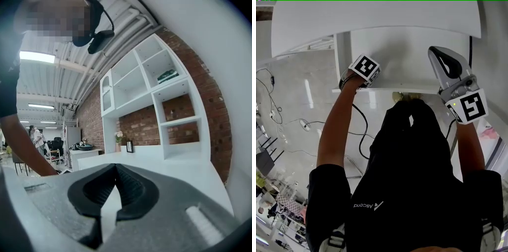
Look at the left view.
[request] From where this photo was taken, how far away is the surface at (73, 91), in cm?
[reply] It's roughly 242.6 cm from the lens.
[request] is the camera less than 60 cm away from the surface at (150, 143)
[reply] No
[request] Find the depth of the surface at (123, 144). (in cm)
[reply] Roughly 114.5 cm.
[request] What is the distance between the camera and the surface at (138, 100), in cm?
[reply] The surface at (138, 100) sits about 67.1 cm away.
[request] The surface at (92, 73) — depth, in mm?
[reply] It's roughly 1511 mm from the lens.
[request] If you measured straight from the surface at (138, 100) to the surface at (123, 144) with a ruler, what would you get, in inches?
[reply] Looks like 28.6 in.
